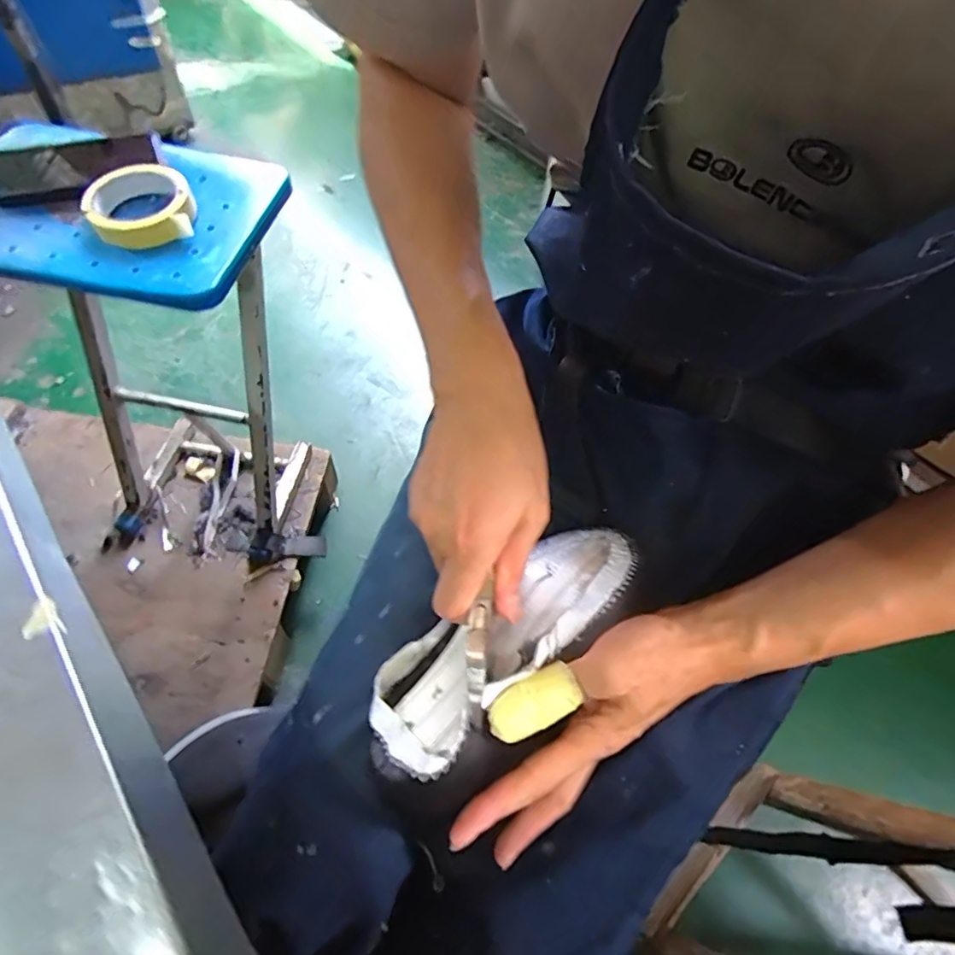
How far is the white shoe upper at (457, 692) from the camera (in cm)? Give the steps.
Endpoints: (373, 766), (616, 533)
Physical size ≈ 21.2 cm
Size in pixels = √((616 − 373)² + (766 − 533)²) = 337 px
Focal length ≈ 550 px
Distance = focal length × physical size / size in pixels = 550 × 21.2 / 337 = 34.6 cm
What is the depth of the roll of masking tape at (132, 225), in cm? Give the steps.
Endpoints: (79, 206), (196, 206)
Physical size ≈ 11.6 cm
Size in pixels = 196 − 79 = 117 px
Distance = focal length × physical size / size in pixels = 550 × 11.6 / 117 = 54.5 cm
